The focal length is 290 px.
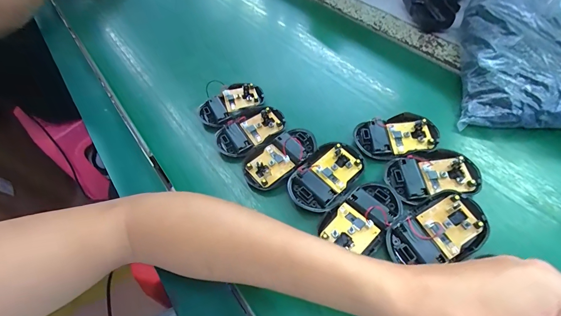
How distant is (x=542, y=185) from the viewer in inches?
11.90

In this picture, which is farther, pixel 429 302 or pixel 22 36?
pixel 22 36

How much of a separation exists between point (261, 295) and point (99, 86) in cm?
46.7

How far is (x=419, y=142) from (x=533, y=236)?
0.458 ft

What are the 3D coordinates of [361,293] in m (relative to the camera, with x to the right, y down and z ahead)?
(0.050, 0.083, 0.176)

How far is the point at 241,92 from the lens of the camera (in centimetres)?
42.2

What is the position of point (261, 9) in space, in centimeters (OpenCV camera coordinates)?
(-3.8, -30.3, 58.6)

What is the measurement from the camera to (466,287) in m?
0.161

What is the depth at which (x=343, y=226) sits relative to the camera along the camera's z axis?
0.296m

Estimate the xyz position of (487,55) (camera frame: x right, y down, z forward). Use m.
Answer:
(0.255, -0.126, 0.354)

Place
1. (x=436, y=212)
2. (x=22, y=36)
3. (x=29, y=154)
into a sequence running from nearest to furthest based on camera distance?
(x=436, y=212)
(x=22, y=36)
(x=29, y=154)

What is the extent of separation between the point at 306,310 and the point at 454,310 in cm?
14.4

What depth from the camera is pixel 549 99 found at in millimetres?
315

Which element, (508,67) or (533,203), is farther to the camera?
(508,67)

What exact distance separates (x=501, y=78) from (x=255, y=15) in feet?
1.462

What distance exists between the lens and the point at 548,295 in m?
0.148

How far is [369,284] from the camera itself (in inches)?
6.81

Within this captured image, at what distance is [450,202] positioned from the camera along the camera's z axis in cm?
28.2

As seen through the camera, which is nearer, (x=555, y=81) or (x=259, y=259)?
(x=259, y=259)

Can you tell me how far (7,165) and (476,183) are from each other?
144.6 centimetres

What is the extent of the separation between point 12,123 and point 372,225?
1252mm

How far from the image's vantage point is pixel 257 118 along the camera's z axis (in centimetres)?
39.5

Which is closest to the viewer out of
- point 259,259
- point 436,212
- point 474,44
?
point 259,259
